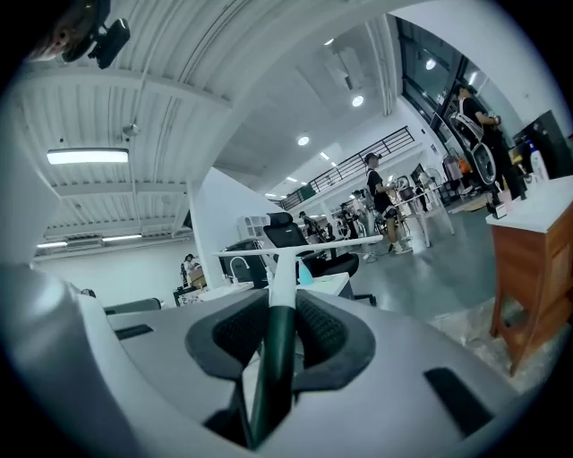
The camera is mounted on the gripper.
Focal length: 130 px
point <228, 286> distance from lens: 1.528 m
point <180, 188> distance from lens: 2.267 m
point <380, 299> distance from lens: 0.999 m
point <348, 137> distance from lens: 5.153 m
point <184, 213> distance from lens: 2.955 m
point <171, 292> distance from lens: 3.342 m
